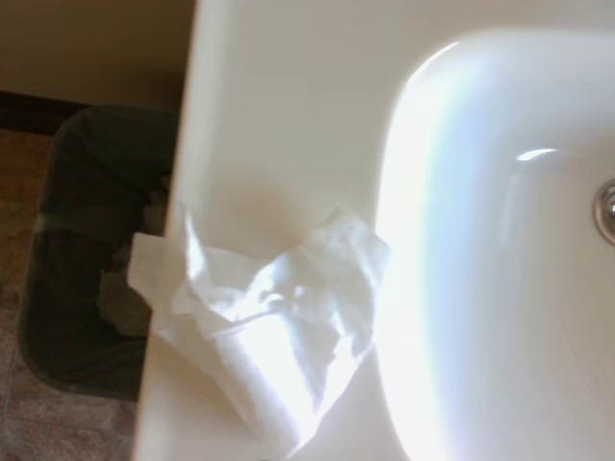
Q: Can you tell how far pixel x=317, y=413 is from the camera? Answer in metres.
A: 0.27 m
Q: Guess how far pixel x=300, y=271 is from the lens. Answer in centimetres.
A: 28 cm
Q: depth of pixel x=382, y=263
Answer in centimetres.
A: 28 cm
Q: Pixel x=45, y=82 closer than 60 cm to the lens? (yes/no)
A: no
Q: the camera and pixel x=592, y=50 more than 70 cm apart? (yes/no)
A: no
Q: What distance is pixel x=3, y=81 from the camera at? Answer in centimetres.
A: 99 cm
